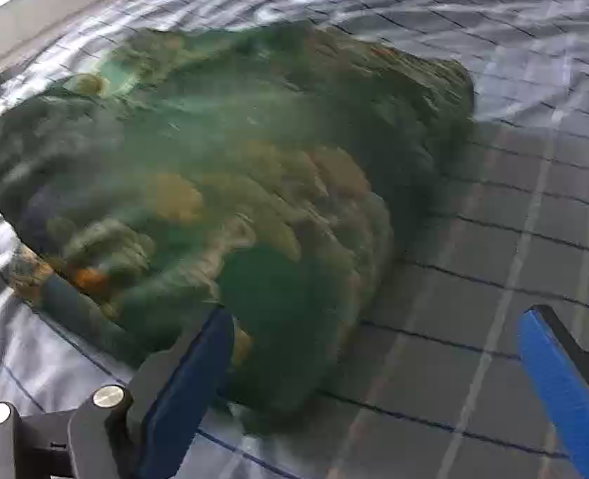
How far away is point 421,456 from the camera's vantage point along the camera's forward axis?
0.556 ft

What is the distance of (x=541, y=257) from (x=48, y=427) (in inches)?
10.50

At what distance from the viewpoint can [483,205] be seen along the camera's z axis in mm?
286

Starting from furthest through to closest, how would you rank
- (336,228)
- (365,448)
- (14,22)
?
(14,22) > (336,228) > (365,448)

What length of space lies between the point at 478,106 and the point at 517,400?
0.310 meters

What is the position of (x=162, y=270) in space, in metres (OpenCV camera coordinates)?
(-0.060, 0.015, 0.191)

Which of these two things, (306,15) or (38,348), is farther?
(306,15)

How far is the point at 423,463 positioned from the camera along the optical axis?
0.548 ft

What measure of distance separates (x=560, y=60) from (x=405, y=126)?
1.204ft

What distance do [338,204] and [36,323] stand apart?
24.0cm

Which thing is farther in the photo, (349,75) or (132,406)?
(349,75)

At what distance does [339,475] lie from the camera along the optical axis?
16.8cm

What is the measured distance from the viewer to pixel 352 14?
615 mm

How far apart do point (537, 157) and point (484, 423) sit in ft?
0.776

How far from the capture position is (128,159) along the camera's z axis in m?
0.224

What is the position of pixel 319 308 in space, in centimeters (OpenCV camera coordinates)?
(1.1, 3.3, 20.5)

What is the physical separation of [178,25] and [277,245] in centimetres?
66.4

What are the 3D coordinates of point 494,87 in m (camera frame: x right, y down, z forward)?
(0.221, -0.168, 0.426)

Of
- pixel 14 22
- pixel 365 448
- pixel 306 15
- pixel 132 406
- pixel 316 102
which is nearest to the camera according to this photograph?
pixel 132 406

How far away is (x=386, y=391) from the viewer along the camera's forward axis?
0.640 ft

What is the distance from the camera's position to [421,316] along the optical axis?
22.5cm

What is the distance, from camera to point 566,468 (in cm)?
14.8

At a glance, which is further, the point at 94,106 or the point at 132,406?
the point at 94,106
